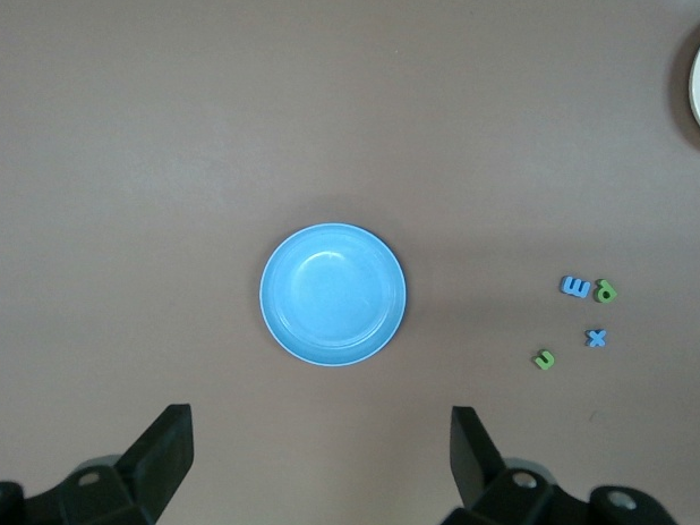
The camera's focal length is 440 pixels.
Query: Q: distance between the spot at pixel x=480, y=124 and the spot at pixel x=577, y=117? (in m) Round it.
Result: 0.13
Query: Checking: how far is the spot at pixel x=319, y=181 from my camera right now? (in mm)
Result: 604
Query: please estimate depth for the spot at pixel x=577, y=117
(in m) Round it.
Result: 0.60
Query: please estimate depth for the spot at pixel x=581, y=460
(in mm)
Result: 665
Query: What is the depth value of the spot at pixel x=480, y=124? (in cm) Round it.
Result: 60
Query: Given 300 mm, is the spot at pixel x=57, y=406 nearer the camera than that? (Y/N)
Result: N
